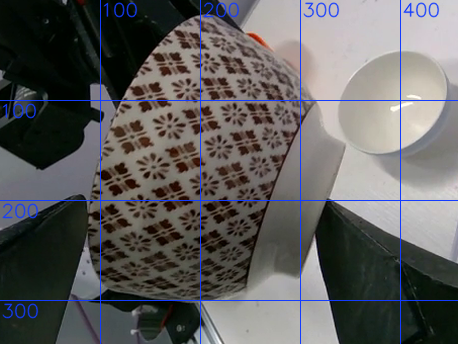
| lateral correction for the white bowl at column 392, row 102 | right |
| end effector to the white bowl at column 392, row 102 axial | 26.2 cm |
